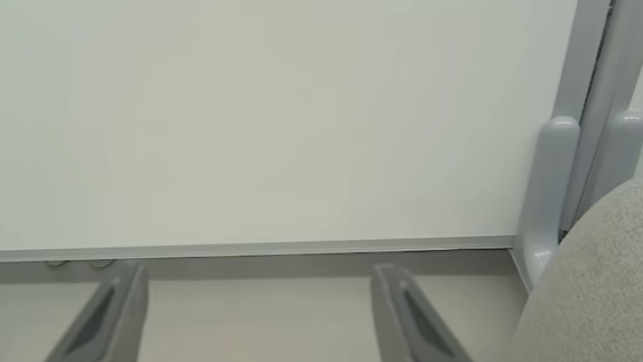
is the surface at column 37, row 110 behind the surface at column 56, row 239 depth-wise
No
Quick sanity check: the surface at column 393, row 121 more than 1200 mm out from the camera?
No
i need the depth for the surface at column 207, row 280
It's 773 mm away.
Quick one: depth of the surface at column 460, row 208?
Roughly 699 mm.
